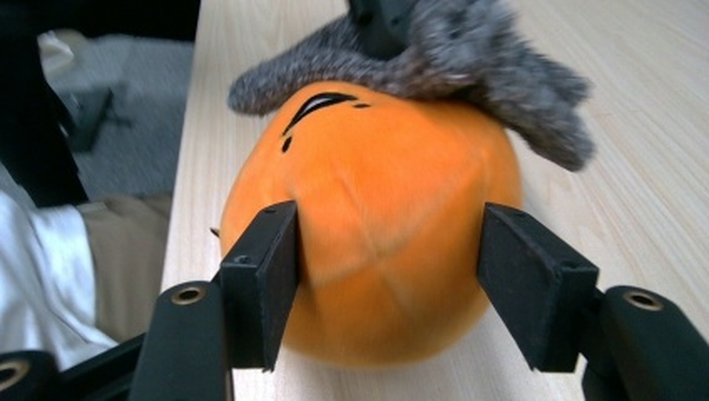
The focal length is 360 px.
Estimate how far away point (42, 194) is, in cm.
41.2
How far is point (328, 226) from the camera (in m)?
0.090
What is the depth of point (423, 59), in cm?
10.9
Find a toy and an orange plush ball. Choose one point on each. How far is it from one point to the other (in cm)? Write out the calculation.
Toy: at (465, 60), depth ≈ 10.6 cm
Orange plush ball: at (390, 166), depth ≈ 9.2 cm
Gap in the image plane ≈ 4.0 cm
Depth gap = 10.6 − 9.2 = 1.4 cm
Distance = √(gap in the image plane² + depth gap²) = √(4.0² + 1.4²) = 4.2 cm
